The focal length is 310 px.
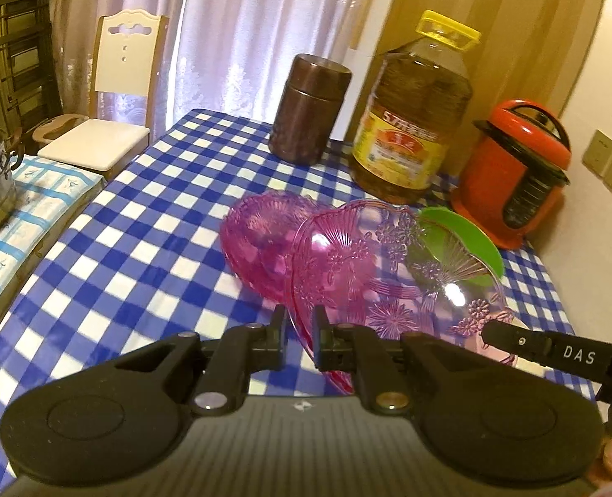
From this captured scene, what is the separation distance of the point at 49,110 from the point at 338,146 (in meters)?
2.02

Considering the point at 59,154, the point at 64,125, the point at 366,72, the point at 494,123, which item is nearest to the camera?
the point at 494,123

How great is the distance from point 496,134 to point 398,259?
0.42 m

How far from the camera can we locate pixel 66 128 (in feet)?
4.28

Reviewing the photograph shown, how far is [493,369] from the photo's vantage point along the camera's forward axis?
0.07 meters

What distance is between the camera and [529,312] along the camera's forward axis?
43.3cm

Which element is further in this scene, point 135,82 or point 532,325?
point 135,82

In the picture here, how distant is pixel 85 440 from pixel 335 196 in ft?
1.66

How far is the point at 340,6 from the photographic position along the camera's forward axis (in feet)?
3.50

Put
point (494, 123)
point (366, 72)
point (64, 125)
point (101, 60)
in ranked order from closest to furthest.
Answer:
point (494, 123) < point (366, 72) < point (101, 60) < point (64, 125)

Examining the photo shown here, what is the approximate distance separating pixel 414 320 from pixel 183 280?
238 millimetres

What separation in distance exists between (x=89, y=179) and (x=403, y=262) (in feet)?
3.11

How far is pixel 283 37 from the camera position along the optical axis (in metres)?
1.20

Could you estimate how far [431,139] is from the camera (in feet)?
1.49

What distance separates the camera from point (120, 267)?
30.2 cm

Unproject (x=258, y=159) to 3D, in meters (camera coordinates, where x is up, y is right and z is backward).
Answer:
(0.162, -0.086, -0.542)

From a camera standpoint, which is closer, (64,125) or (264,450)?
(264,450)

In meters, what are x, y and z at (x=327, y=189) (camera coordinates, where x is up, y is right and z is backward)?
(0.101, 0.037, -0.528)

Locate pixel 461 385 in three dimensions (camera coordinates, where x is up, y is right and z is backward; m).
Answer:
(-0.033, 0.037, -0.062)

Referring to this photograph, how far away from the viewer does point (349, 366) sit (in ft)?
0.31

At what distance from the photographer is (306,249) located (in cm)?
21.1

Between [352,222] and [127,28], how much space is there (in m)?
1.40
